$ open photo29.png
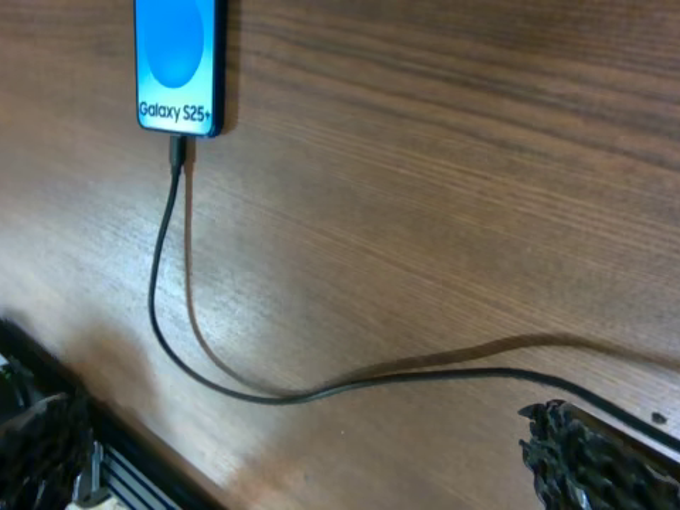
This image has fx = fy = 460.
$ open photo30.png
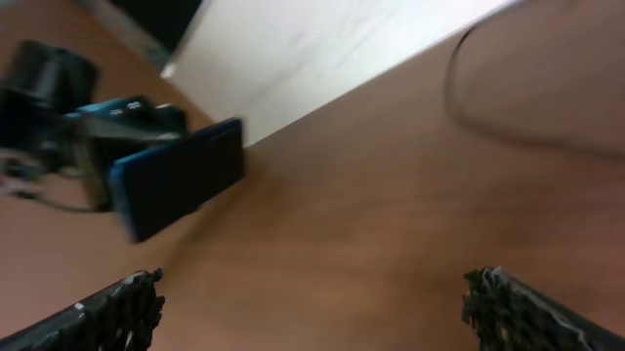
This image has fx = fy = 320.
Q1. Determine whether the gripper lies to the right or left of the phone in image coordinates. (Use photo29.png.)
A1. Right

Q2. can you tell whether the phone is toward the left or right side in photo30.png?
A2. Left

